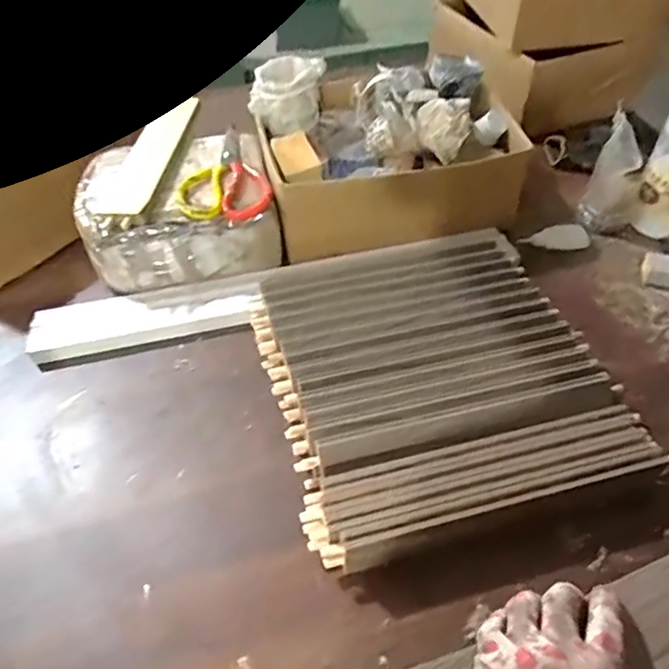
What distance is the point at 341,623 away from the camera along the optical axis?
45.0cm

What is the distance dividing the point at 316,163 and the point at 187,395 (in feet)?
1.005

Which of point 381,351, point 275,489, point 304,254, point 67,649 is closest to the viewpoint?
point 67,649

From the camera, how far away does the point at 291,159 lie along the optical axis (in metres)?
0.681

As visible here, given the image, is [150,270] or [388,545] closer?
[388,545]

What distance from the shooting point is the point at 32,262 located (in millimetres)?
722

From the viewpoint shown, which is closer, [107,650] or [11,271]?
[107,650]

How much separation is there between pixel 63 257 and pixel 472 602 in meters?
0.637

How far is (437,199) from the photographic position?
71.6 cm

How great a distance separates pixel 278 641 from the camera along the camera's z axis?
17.51 inches

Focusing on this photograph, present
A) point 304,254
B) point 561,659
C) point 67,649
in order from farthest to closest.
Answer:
point 304,254 → point 67,649 → point 561,659

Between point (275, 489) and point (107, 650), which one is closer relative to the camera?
point (107, 650)

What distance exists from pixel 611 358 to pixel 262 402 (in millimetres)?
389

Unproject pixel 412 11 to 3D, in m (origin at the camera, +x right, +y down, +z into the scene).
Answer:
(0.233, -0.962, 1.707)

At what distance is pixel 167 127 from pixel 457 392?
494 millimetres

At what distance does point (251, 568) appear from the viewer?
485mm

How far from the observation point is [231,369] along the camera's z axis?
626 mm

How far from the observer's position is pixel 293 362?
57.5cm

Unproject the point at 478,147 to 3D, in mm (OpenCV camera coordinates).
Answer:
(183, -237, 728)

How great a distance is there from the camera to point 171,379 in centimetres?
61.8

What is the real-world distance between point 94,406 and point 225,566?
22.1 cm

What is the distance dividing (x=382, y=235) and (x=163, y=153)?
0.289 m

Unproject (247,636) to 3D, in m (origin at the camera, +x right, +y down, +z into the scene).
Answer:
(-0.068, 0.238, 0.450)
